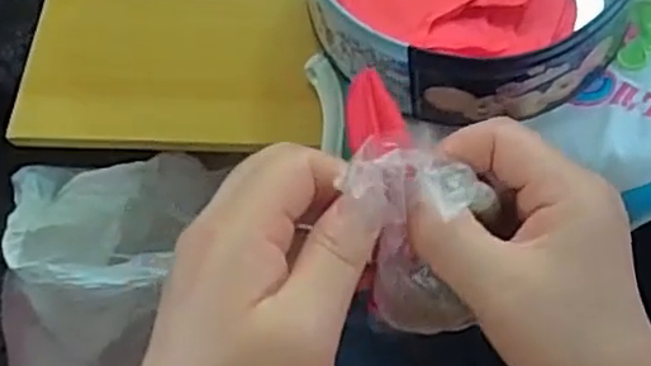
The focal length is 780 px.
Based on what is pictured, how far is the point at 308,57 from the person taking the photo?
447 mm

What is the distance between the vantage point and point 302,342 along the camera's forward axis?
0.266 m

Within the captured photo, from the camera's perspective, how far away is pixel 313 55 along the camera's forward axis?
442 millimetres

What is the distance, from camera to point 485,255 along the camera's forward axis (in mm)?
281

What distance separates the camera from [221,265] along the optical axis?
26.8 centimetres

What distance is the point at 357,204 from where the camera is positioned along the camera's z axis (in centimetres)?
29.0

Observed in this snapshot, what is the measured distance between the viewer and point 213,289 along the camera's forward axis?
268 millimetres

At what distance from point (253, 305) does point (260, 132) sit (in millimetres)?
201

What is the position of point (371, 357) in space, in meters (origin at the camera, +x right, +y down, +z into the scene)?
(0.028, 0.097, 0.448)

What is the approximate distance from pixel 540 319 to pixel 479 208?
0.049m

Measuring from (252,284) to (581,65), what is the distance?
214mm

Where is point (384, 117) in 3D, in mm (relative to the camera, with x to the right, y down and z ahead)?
(24, -26, 301)

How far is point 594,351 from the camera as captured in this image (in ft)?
0.907

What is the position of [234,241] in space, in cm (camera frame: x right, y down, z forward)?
(-2.9, 1.9, 27.2)

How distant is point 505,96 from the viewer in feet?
1.256
